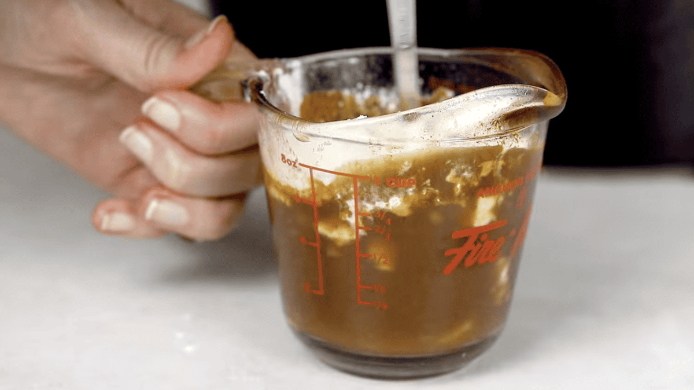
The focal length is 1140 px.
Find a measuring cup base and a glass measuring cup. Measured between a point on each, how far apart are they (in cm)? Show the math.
Measuring cup base: at (395, 362), depth ≈ 35.1 cm
Glass measuring cup: at (402, 201), depth ≈ 32.9 cm
Gap across the image ≈ 5.0 cm
Depth gap = 35.1 − 32.9 = 2.2 cm
Straight-line distance = √(gap across the image² + depth gap²) = √(5.0² + 2.2²) = 5.5 cm
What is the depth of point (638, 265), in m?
0.448
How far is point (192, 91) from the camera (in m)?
0.422
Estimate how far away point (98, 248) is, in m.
0.474
